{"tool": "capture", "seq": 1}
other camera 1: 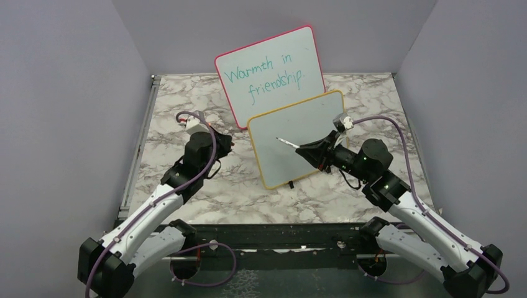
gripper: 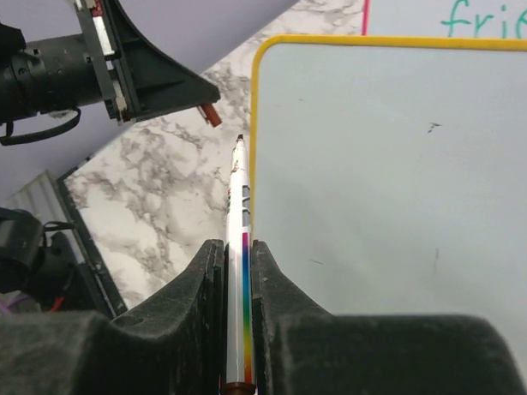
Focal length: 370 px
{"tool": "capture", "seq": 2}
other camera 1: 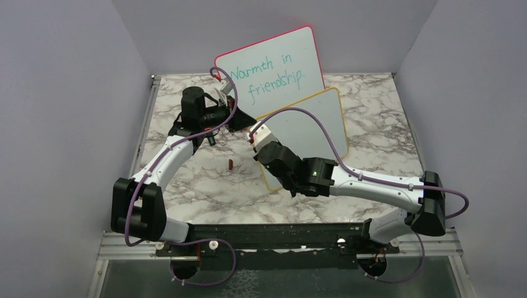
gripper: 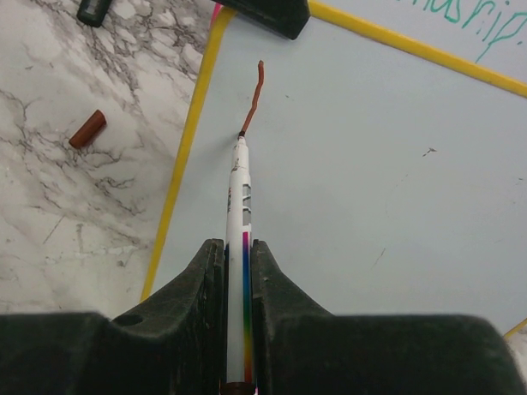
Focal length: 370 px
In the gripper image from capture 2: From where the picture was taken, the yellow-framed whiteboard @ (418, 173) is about 23 centimeters away.
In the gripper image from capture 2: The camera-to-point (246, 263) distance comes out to 13 centimeters.
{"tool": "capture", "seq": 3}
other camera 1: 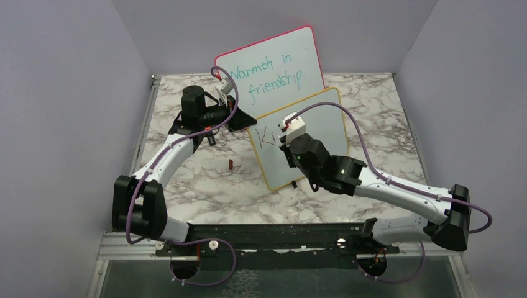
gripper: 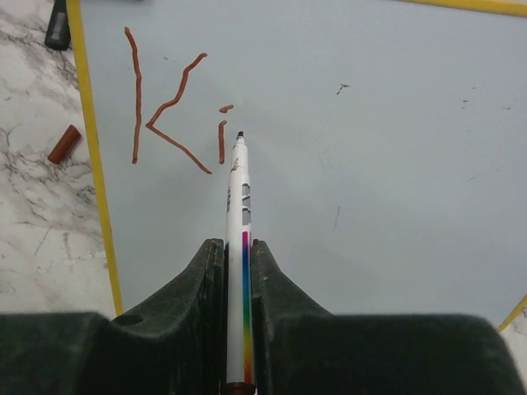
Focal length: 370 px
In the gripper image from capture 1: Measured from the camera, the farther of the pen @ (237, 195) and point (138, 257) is point (138, 257).
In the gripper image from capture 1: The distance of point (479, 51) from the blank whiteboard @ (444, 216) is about 10 centimeters.
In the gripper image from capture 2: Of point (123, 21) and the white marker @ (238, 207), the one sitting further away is point (123, 21).
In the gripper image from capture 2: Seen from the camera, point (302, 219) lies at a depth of 24 centimeters.
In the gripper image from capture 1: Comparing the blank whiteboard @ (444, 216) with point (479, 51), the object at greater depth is the blank whiteboard @ (444, 216).
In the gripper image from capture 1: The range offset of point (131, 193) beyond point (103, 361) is 57 centimeters.
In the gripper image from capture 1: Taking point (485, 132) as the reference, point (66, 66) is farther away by 6 centimeters.
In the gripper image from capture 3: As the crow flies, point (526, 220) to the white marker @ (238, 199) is 23 centimeters.
